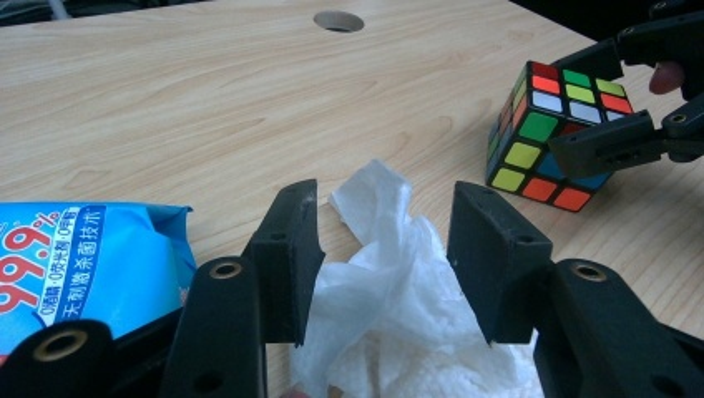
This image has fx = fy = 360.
Q: Camera-to-spot at pixel (140, 85) range?
A: about 0.243 m
Q: In terms of depth, which comes first from the camera: the spot at pixel (673, 120) or the spot at pixel (686, 168)?
A: the spot at pixel (673, 120)
Q: Estimate the camera's range to the spot at pixel (234, 161).
A: about 0.205 m
Q: For this image, determine the depth of the spot at pixel (146, 158).
A: about 0.198 m
Q: Estimate the distance between the camera and the spot at pixel (658, 216).
A: about 0.217 m
Q: Depth of the spot at pixel (176, 377) from the viewer?
A: about 0.047 m
Q: Roughly how far is the spot at pixel (658, 216) from the spot at pixel (673, 120) in the actual scene?
A: about 0.101 m
